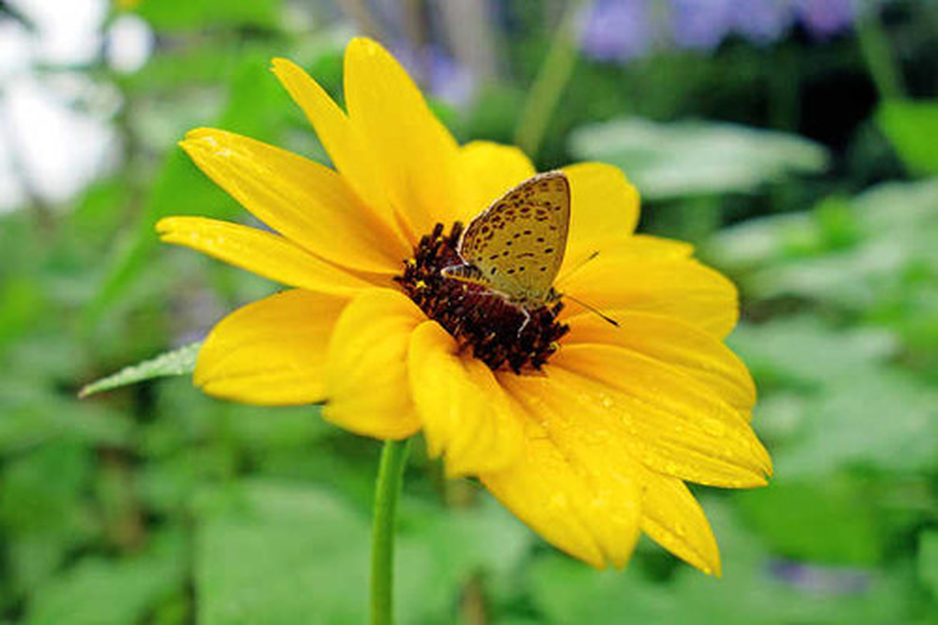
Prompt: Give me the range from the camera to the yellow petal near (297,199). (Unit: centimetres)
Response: roughly 13.4 cm

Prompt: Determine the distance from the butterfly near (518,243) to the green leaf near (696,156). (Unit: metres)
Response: roughly 0.114 m

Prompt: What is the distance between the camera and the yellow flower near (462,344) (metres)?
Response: roughly 0.143 m

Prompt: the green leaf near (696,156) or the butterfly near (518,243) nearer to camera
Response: the butterfly

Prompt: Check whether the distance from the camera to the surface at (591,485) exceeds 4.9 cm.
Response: yes

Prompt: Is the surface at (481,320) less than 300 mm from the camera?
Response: yes

